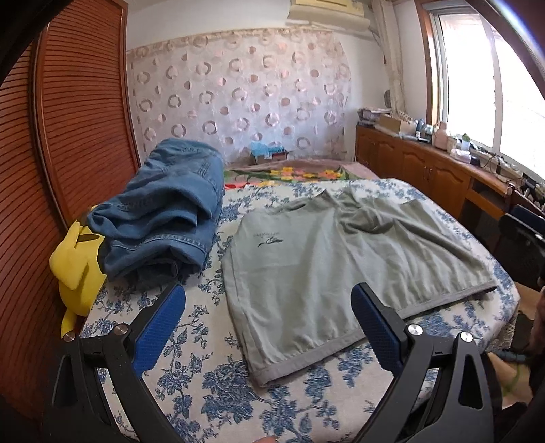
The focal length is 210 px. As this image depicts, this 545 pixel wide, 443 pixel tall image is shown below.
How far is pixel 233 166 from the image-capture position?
2.030 meters

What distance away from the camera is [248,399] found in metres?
0.129

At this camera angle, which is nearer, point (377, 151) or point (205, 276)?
point (205, 276)

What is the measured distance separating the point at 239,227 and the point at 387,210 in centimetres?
26.0

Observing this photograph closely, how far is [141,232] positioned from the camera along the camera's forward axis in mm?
228

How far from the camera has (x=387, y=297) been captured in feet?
0.662

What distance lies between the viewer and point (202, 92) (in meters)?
1.590

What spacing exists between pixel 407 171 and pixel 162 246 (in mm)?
1779

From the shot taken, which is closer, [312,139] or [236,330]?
[236,330]

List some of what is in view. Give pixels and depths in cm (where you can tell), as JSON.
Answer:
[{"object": "wooden wardrobe", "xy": [68, 136]}, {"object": "yellow plush toy", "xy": [76, 269]}, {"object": "blue floral sheet", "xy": [211, 375], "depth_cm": 14.7}]

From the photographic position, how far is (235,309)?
0.661ft

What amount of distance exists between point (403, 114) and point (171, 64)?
222.0 cm

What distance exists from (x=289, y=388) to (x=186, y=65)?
2.221 m

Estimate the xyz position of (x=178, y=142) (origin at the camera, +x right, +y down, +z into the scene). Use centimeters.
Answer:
(-17.7, -17.4, 37.0)

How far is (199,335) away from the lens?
182mm

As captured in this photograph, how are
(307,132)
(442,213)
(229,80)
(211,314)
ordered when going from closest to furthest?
(211,314)
(442,213)
(229,80)
(307,132)

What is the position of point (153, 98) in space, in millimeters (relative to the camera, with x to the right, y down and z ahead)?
(-1093, -1247, 1516)

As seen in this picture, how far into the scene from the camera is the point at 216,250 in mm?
292
